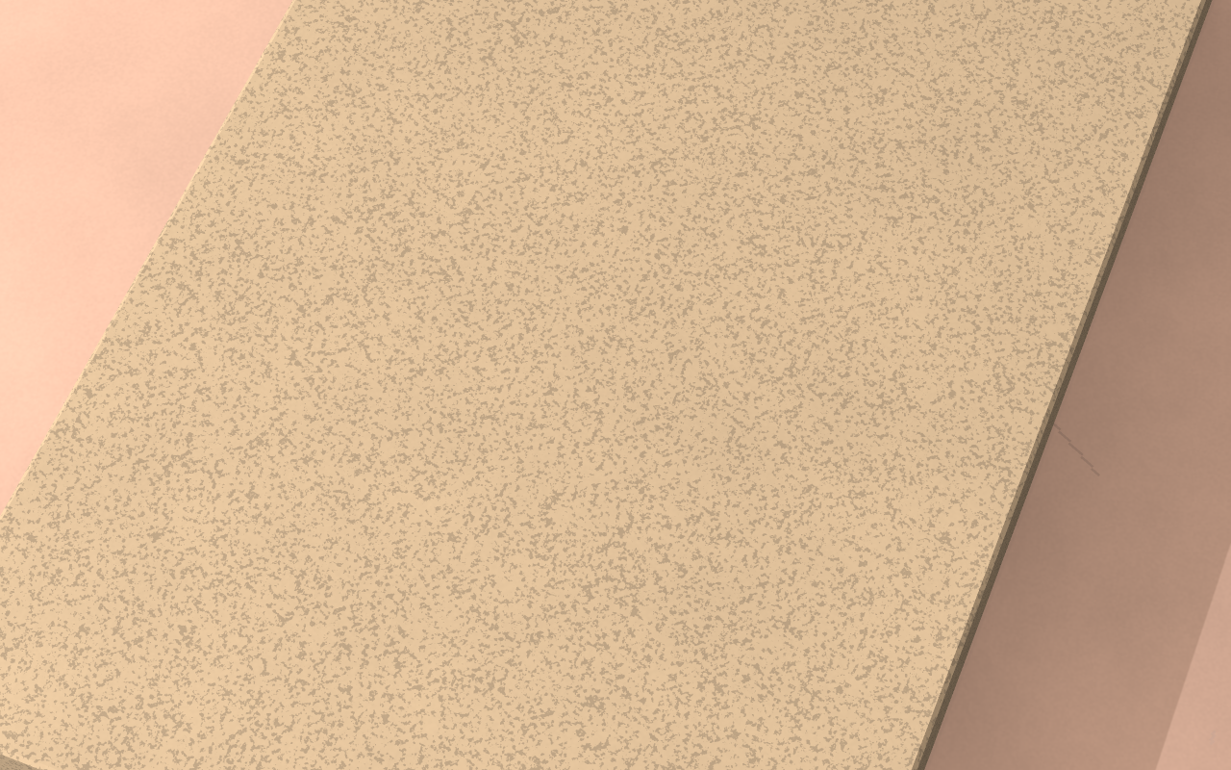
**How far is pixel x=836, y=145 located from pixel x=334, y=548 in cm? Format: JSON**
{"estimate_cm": 11.6}

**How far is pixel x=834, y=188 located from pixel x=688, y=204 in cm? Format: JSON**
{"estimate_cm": 2.6}

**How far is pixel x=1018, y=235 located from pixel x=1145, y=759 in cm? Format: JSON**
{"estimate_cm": 9.3}

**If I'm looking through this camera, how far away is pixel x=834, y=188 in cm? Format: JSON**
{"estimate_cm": 49.6}

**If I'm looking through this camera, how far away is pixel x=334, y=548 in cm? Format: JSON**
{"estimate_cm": 46.2}

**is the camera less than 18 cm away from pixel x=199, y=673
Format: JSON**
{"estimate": false}

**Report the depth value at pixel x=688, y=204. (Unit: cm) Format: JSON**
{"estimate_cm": 49.4}

